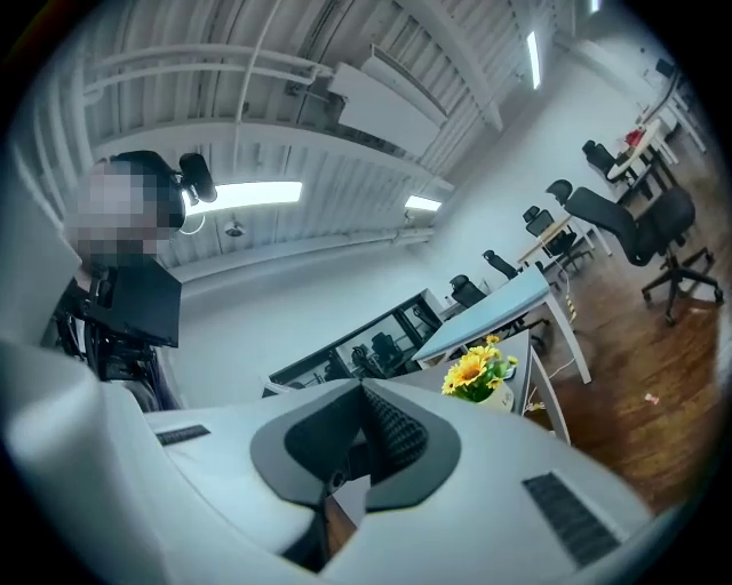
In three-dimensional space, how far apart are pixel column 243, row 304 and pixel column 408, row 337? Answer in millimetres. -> 2827 millimetres or so.
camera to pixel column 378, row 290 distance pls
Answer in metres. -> It's about 3.083 metres away.
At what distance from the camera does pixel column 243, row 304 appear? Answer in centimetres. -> The camera is 189.8 centimetres from pixel column 243, row 304.
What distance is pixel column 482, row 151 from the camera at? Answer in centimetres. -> I'd say 251.6 centimetres.
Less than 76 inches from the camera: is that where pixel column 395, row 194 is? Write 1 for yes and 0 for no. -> 0
